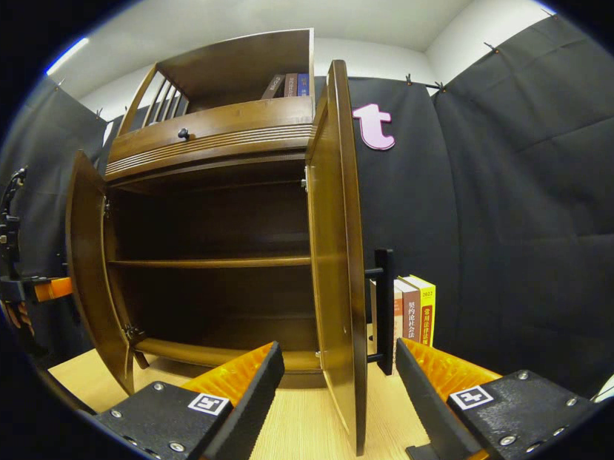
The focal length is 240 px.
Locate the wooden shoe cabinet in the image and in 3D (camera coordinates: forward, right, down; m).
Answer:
(207, 139), at (0.480, -0.237, -0.236)

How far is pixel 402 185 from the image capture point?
40.14 inches

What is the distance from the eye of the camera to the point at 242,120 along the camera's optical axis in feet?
1.575

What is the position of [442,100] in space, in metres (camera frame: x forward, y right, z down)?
(0.989, 0.737, -0.843)

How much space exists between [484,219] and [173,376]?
53.66 inches

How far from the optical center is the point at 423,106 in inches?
40.70

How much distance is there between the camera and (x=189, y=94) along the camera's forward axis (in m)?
0.861

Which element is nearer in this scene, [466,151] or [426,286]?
[426,286]

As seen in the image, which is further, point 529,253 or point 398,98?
point 398,98

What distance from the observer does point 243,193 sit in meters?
0.808

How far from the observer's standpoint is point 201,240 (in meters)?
0.819

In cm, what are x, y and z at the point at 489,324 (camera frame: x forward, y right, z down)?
(74.8, 80.8, 48.8)

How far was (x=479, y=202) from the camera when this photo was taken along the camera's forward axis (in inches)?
33.71

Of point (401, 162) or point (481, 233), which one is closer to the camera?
point (481, 233)

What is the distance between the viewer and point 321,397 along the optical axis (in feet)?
1.493

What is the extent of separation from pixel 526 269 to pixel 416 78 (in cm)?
136.6

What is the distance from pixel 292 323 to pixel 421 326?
0.435 meters

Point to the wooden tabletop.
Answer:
(303, 434)

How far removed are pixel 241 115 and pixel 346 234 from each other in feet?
1.582
